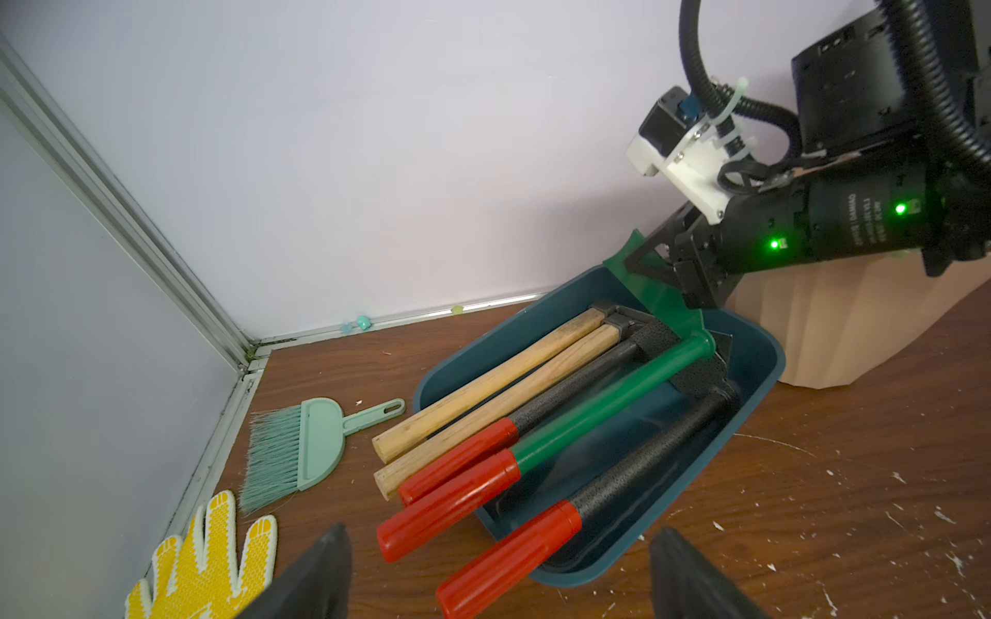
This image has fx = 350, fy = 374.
1. Give the end-effector-frame move to the red grip near 466,594, all three parts. Give it in m. No need to be exact.
0.02 left, then 0.13 down, then 0.06 forward
